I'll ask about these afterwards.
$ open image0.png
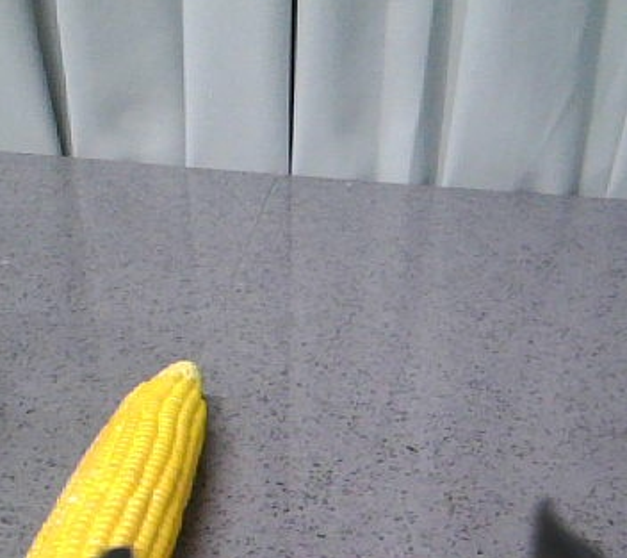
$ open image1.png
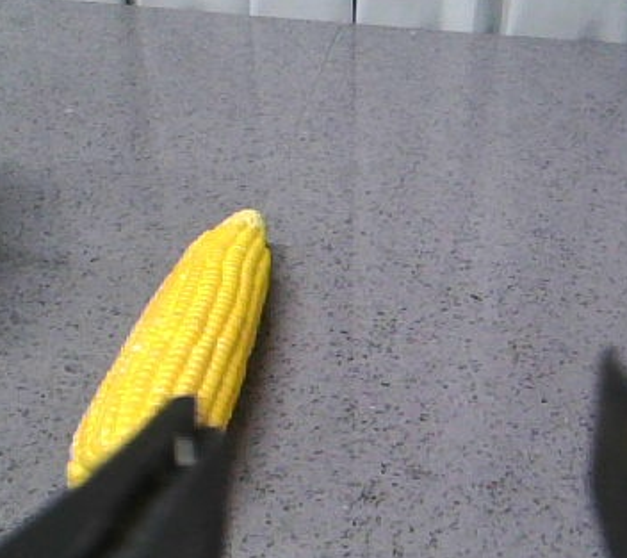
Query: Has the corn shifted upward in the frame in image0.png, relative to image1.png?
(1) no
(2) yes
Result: 1
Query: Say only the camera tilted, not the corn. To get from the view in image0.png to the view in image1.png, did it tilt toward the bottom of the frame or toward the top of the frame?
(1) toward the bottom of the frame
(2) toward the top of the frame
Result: 1
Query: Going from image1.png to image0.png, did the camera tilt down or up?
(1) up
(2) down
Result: 1
